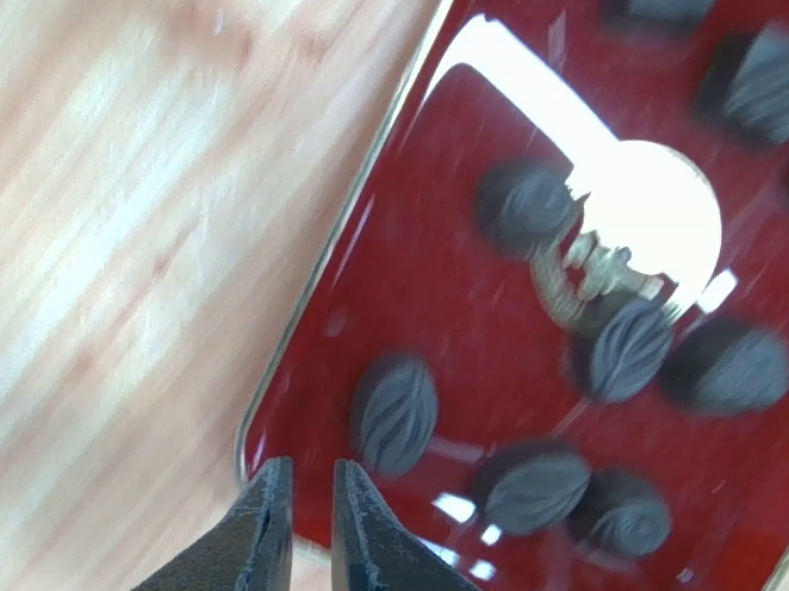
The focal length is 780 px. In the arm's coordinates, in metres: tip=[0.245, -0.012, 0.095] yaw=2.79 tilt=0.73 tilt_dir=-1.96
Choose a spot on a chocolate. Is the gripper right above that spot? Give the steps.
Chocolate: pixel (392, 420)
Where the gripper would land: (304, 409)
Error right in the picture ≈ 0.026 m
Error up in the picture ≈ -0.001 m
Picture right, in the arm's axes = (cos(yaw), sin(yaw)) = (cos(2.79), sin(2.79)) = (-0.939, 0.344)
Picture up, in the arm's axes = (-sin(yaw), cos(yaw)) = (-0.344, -0.939)
Move = error right × picture right + error up × picture up = 0.026 × (-0.939, 0.344) + (-0.001) × (-0.344, -0.939) = (-0.024, 0.010) m
Goal = tip + move = (0.245, -0.012) + (-0.024, 0.010) = (0.221, -0.002) m
Length of the move = √((-0.024)² + 0.010²) = 0.026 m
Lined up (within 0.02 m)? 0.026 ≥ 0.02, so no
